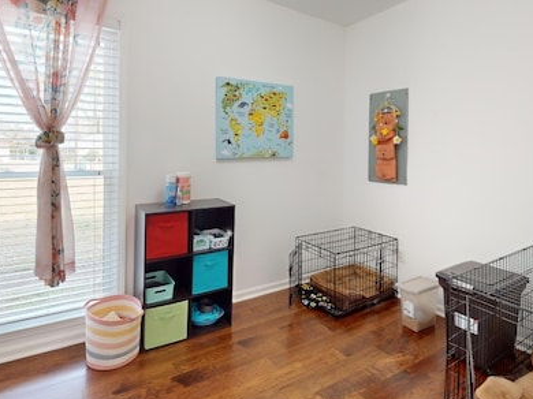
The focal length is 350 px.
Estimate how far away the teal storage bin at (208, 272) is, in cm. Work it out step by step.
Opposite edges: (211, 252), (211, 291)
Actual size ≈ 27.4 cm
Size in the image = 291 − 252 = 39 px
Depth = focal length × actual size ÷ size in the image = 350 × 27.4 ÷ 39 = 245.9 cm
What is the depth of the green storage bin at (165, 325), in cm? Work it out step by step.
Opposite edges: (187, 300), (144, 349)
Actual size ≈ 41.7 cm
Size in the image = √((187 − 144)² + (349 − 300)²) = 65 px
Depth = focal length × actual size ÷ size in the image = 350 × 41.7 ÷ 65 = 224.5 cm
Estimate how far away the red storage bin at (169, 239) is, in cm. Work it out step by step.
Opposite edges: (167, 212), (167, 258)
Actual size ≈ 29.1 cm
Size in the image = 258 − 212 = 46 px
Depth = focal length × actual size ÷ size in the image = 350 × 29.1 ÷ 46 = 221.4 cm
